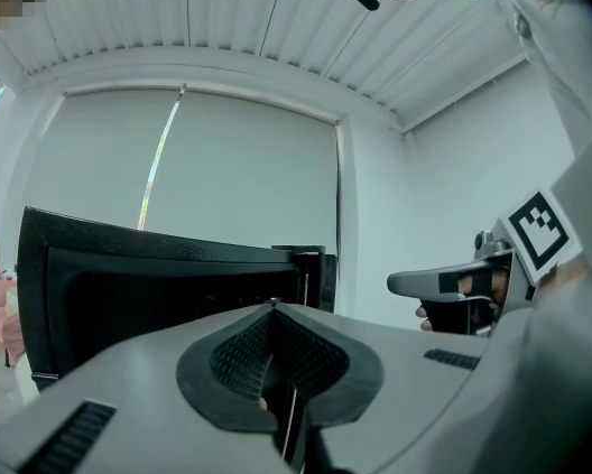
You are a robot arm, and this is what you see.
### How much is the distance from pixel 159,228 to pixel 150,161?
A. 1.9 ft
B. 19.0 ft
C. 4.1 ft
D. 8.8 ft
A

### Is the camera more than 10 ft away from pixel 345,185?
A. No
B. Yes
A

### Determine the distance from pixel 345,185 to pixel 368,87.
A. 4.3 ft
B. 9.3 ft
A

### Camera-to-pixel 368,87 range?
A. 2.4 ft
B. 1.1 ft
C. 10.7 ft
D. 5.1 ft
D

